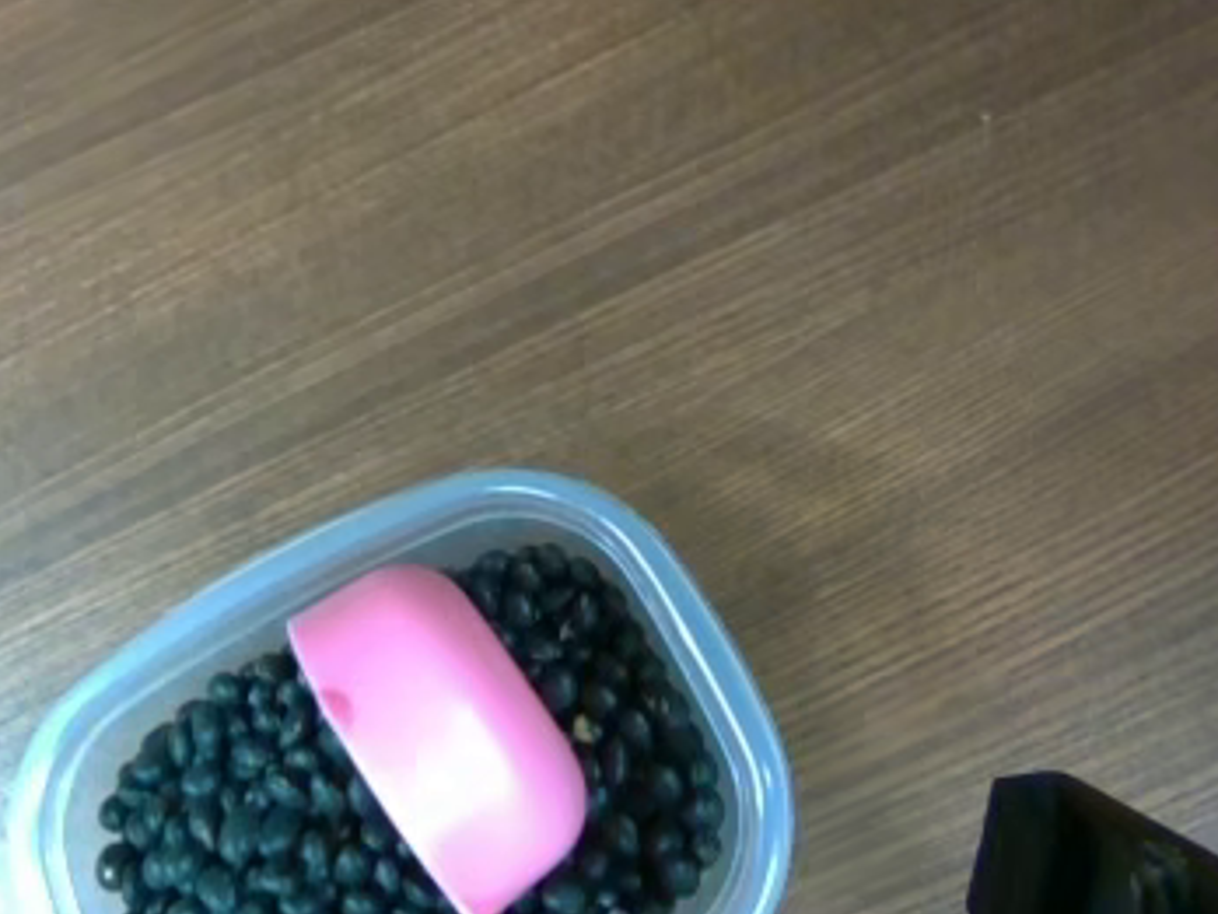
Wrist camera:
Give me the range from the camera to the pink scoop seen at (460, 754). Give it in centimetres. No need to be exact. Approximately 22 cm.
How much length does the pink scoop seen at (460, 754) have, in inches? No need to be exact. Approximately 3 in.
